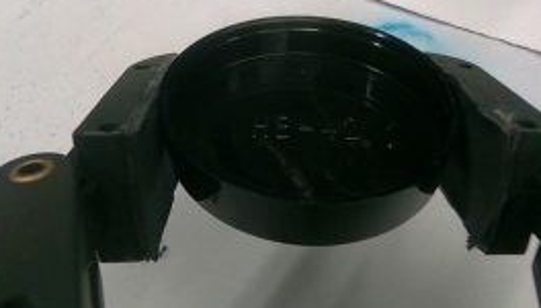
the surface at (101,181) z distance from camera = 0.08 m
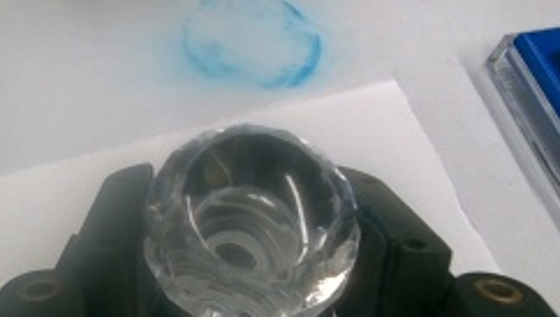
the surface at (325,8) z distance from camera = 0.19 m
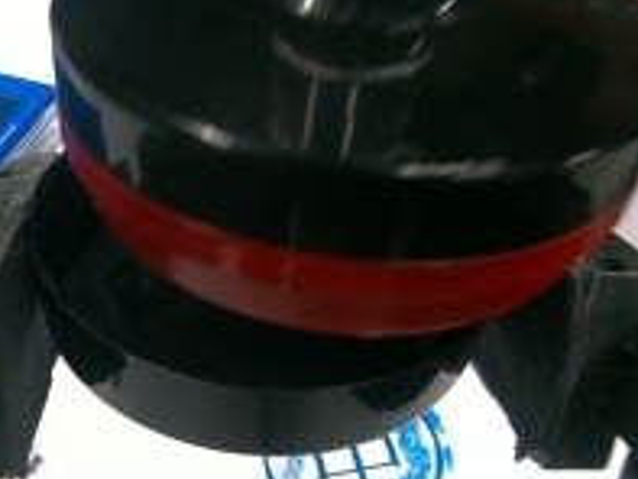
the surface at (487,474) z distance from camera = 0.16 m
